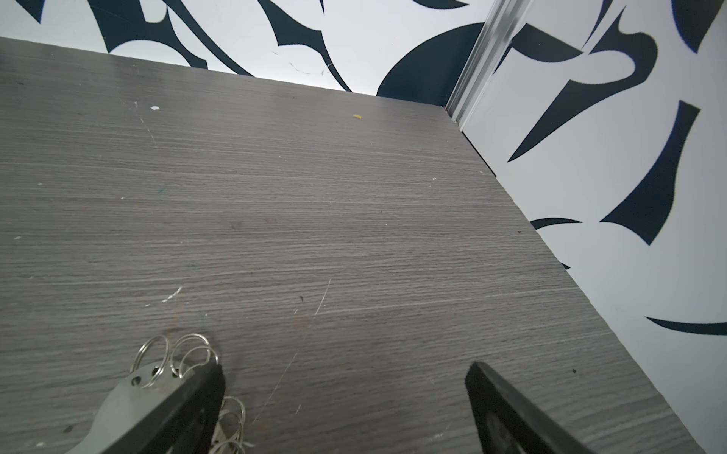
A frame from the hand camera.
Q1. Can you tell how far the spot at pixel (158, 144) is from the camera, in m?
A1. 0.237 m

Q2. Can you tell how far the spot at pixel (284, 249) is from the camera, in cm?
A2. 19.5 cm

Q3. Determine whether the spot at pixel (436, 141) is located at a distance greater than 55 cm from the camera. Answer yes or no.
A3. no

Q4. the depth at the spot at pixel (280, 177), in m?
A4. 0.244 m

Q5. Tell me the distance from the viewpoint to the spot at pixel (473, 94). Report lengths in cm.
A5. 44.4 cm

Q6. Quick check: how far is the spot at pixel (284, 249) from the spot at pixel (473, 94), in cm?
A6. 43.6 cm

